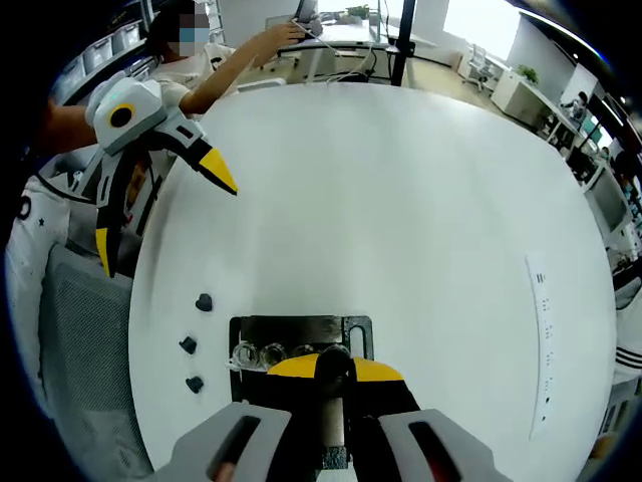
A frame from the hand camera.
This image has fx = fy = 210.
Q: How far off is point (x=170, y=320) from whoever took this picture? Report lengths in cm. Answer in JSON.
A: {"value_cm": 19.0}
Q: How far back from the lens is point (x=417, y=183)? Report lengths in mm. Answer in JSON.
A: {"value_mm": 262}
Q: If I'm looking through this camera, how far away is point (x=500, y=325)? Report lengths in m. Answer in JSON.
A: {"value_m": 0.187}
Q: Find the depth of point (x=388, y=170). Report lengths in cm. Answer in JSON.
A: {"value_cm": 26.9}
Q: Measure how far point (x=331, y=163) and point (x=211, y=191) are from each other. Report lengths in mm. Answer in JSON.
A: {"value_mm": 175}
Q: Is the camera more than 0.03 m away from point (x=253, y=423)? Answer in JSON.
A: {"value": true}
